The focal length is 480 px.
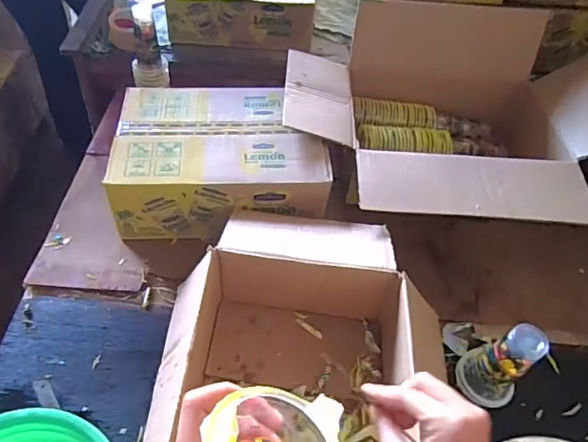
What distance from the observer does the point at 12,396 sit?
599 millimetres

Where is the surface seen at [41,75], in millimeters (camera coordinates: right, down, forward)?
(-906, -520, 1618)

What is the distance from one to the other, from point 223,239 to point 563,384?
493mm

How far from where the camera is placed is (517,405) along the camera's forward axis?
65.7 centimetres

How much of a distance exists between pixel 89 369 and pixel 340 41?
0.891 meters

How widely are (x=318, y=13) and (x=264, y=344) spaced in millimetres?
943

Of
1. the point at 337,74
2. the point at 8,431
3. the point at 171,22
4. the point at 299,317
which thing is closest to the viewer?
the point at 8,431

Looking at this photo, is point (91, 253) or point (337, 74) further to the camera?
point (337, 74)

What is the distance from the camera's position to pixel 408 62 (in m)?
0.931

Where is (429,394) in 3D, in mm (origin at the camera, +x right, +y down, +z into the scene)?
(95, 124, 356)

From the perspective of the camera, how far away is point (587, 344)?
2.408 feet

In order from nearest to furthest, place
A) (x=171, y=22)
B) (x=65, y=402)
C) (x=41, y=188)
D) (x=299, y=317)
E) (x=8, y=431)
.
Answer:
(x=8, y=431), (x=65, y=402), (x=299, y=317), (x=171, y=22), (x=41, y=188)

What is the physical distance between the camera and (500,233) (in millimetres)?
764

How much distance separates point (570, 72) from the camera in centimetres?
89.7

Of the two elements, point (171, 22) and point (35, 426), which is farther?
point (171, 22)

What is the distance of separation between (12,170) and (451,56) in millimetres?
1389

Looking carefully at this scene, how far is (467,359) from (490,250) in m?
0.174

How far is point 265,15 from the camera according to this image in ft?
3.461

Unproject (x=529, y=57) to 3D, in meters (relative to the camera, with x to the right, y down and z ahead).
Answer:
(0.422, -0.298, 0.909)

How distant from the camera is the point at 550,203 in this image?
2.306 ft

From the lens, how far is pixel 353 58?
0.919 meters

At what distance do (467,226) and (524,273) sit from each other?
0.363ft

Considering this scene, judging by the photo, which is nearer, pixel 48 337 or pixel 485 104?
pixel 48 337
